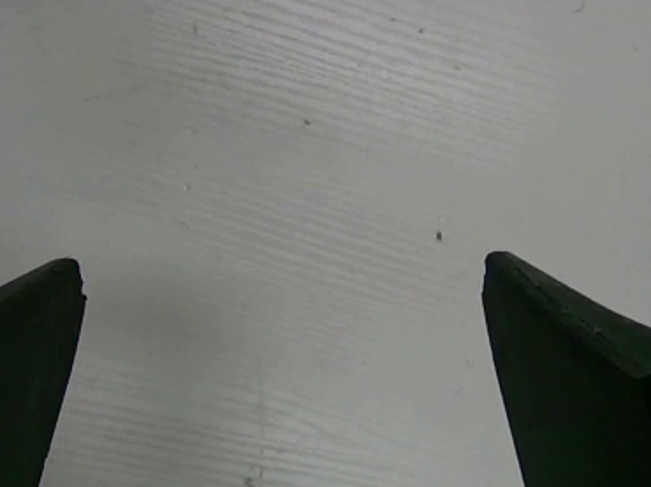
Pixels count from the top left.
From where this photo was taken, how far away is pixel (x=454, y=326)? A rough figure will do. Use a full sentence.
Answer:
Pixel (x=454, y=326) appears at a camera distance of 30 cm.
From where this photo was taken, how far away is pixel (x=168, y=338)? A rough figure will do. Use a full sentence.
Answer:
Pixel (x=168, y=338) appears at a camera distance of 28 cm.
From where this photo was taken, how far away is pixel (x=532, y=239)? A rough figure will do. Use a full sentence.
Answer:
Pixel (x=532, y=239) appears at a camera distance of 30 cm.
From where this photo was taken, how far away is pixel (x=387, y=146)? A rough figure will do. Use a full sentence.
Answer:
Pixel (x=387, y=146) appears at a camera distance of 28 cm.
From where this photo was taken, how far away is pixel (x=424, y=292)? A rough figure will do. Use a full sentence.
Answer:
Pixel (x=424, y=292) appears at a camera distance of 30 cm.
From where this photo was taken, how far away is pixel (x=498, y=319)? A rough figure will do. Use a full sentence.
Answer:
Pixel (x=498, y=319) appears at a camera distance of 14 cm.
